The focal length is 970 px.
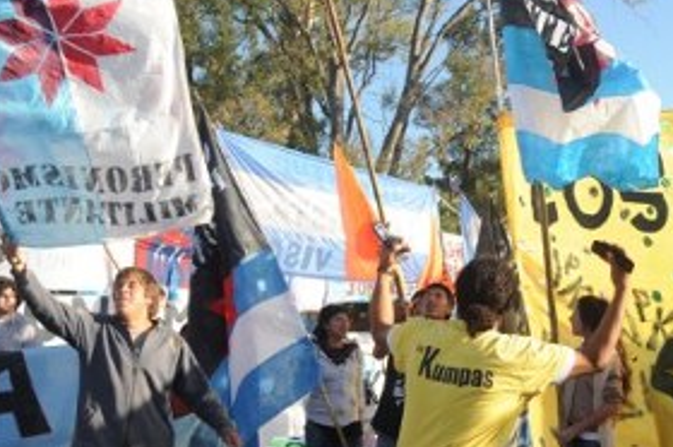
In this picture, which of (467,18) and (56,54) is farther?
(467,18)

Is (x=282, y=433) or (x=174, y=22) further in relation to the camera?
(x=282, y=433)

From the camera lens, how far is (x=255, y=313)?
601cm

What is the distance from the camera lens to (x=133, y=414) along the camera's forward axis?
452cm

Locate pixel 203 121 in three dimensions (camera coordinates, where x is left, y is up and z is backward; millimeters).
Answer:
(857, 669, -6574)

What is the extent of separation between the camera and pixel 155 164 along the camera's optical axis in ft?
15.8

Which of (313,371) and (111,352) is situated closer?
(111,352)

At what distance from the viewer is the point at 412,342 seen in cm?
335

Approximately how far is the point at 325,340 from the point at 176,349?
2.00 m

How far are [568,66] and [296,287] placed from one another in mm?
9431

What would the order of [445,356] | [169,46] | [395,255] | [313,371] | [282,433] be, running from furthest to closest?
[282,433] → [313,371] → [169,46] → [395,255] → [445,356]

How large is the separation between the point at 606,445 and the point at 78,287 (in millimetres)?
6759

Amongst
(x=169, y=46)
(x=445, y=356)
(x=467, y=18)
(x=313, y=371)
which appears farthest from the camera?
(x=467, y=18)

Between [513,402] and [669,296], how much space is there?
245cm

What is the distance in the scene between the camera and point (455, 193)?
3139 centimetres

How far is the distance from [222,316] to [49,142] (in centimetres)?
199

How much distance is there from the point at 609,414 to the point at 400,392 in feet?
4.07

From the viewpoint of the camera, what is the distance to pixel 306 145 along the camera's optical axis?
25437 millimetres

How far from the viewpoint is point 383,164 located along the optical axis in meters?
25.2

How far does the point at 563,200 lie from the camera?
5.85m

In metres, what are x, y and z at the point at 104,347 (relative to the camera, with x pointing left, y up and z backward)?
(1.04, -0.57, -4.58)

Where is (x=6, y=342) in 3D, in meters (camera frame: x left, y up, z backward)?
(2.22, -0.82, -6.97)

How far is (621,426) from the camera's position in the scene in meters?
5.45
